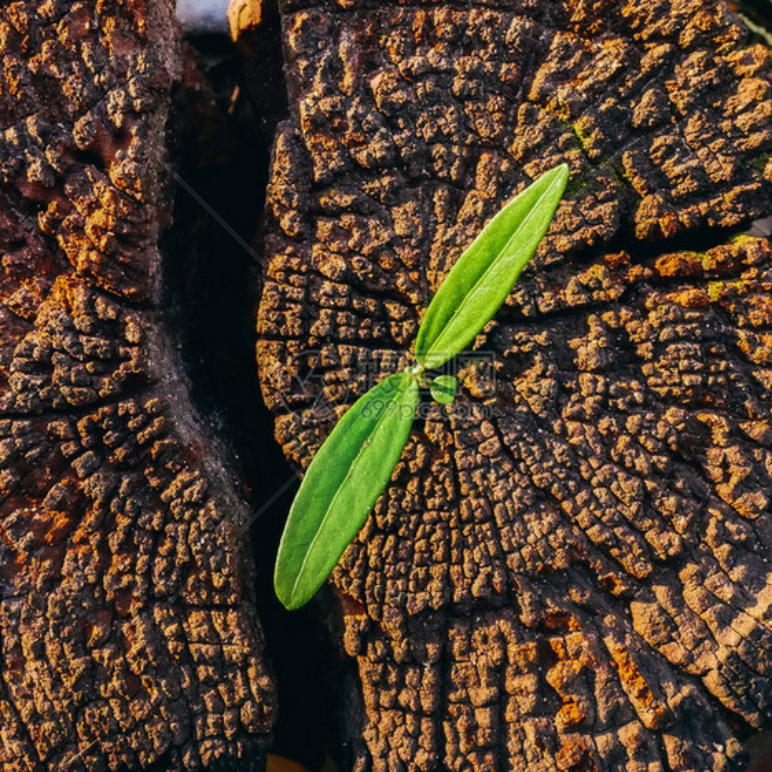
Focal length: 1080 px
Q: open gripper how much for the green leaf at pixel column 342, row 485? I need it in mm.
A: For the green leaf at pixel column 342, row 485, the width is 10 millimetres.
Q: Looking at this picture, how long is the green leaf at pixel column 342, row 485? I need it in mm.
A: The true length of the green leaf at pixel column 342, row 485, not its pixel size, is 36 millimetres.
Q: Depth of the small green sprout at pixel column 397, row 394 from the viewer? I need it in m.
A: The range from the camera to the small green sprout at pixel column 397, row 394 is 0.155 metres.
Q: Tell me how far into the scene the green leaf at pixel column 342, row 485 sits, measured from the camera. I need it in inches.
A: In this image, the depth of the green leaf at pixel column 342, row 485 is roughly 6.0 inches.
